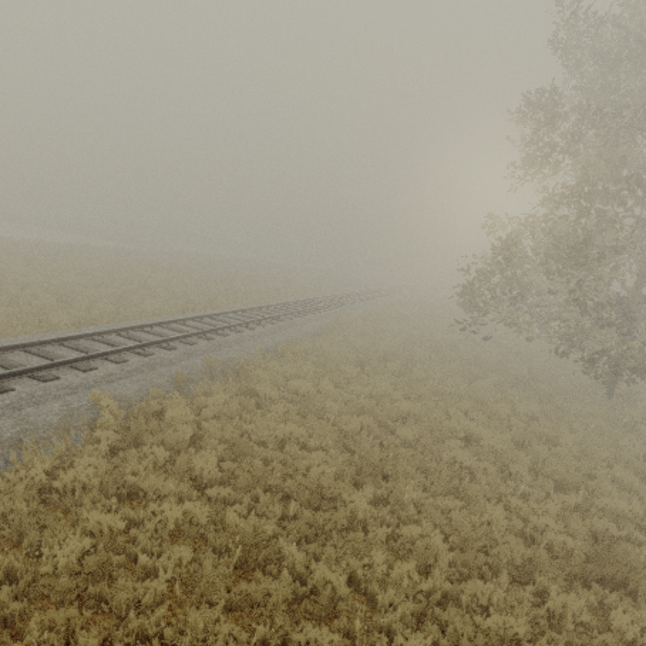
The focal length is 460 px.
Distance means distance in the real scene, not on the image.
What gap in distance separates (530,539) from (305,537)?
4.24 metres

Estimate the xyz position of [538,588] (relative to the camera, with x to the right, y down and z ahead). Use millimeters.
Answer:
(3128, 3908, 6656)

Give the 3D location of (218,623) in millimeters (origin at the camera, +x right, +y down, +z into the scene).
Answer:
(-1129, 3244, 4585)

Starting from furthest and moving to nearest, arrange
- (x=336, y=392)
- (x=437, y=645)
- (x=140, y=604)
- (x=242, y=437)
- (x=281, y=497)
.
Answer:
(x=336, y=392), (x=242, y=437), (x=281, y=497), (x=437, y=645), (x=140, y=604)

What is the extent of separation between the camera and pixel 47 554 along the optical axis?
4991 millimetres

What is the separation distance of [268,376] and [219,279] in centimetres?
2312

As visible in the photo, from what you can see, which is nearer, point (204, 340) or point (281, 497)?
point (281, 497)

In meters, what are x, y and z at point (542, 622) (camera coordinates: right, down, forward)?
(2.73, 3.77, 5.67)

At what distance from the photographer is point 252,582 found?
531cm

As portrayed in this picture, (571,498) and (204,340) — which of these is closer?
(571,498)

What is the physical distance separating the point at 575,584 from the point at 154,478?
6798mm

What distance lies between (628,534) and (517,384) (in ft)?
34.7

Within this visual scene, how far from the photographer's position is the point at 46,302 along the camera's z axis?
1618 centimetres

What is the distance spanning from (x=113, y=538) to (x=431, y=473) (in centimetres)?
677

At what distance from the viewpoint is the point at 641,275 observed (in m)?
20.2

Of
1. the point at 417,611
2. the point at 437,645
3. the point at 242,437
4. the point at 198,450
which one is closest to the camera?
the point at 437,645

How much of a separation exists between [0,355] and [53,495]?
18.8 feet

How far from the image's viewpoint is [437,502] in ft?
27.7

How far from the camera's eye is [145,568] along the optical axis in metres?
5.50

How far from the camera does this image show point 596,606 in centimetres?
674

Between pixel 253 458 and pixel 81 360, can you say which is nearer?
pixel 253 458

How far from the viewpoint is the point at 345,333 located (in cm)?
2277
